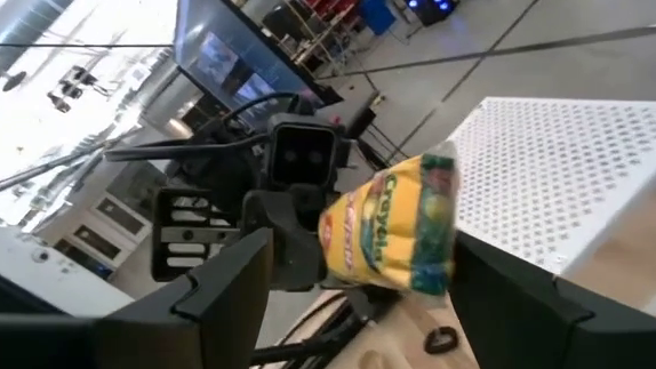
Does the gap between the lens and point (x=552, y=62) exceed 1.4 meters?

Yes.

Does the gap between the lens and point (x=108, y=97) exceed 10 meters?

No.

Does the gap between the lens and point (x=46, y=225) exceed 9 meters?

No.

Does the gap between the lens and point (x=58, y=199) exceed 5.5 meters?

No.

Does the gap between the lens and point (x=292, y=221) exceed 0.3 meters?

No.

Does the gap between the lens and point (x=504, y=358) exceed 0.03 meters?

Yes.

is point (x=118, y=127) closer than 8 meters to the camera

Yes.

